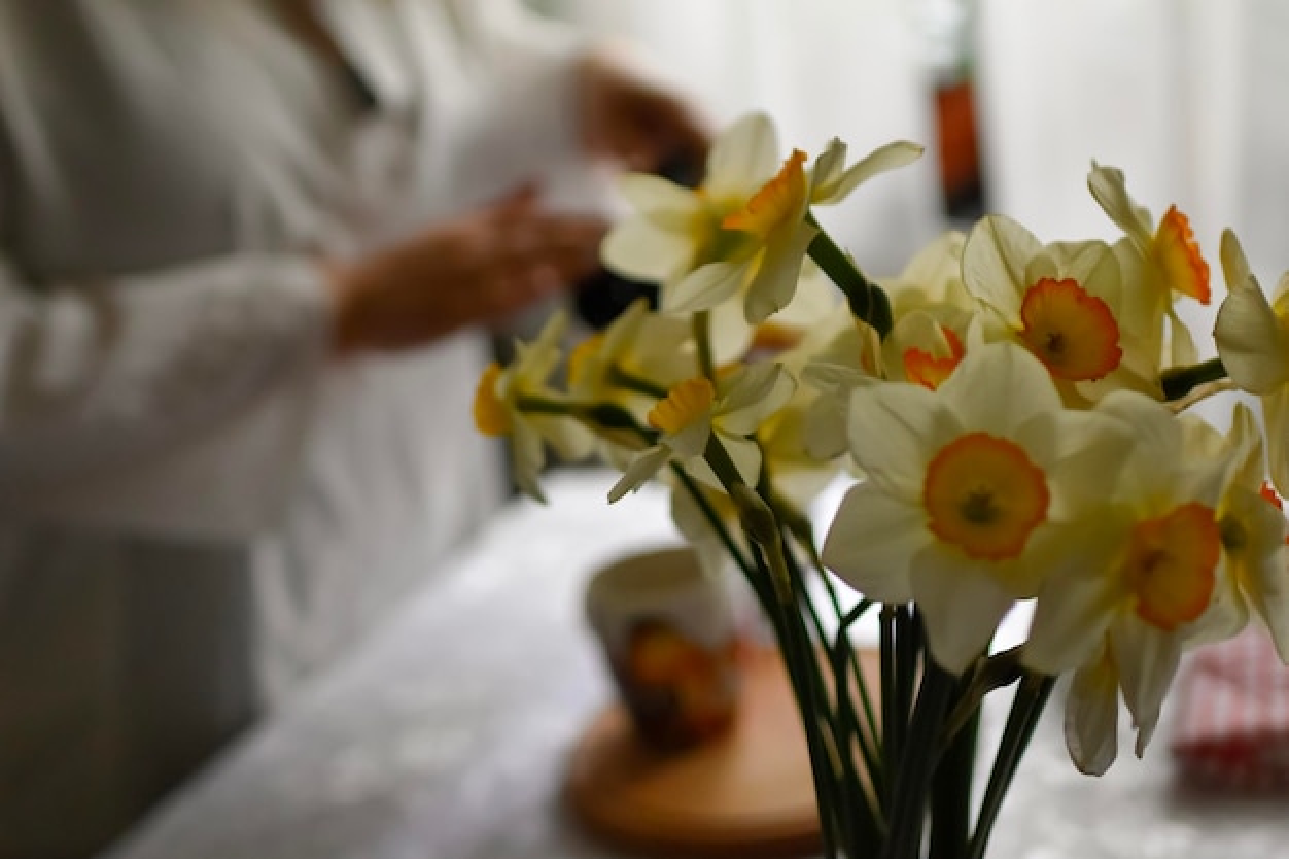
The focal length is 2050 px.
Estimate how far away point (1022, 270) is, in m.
0.531
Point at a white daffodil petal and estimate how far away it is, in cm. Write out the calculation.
Position in the image: (1143, 670)
Endpoints: (1141, 621), (1143, 752)
Apparent span = √((1143 − 1141)² + (752 − 621)²) = 131 px
Physical span ≈ 3.2 cm
Distance = focal length × physical span ÷ apparent span = 2050 × 3.2 ÷ 131 = 50.1 cm
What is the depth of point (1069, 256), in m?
0.532
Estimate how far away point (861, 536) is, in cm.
50.2
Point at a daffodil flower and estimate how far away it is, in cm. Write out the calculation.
Position in the image: (1135, 573)
Endpoints: (1082, 767), (1180, 417)
Apparent span = √((1180 − 1082)² + (767 − 417)²) = 363 px
Physical span ≈ 8.7 cm
Distance = focal length × physical span ÷ apparent span = 2050 × 8.7 ÷ 363 = 49.1 cm
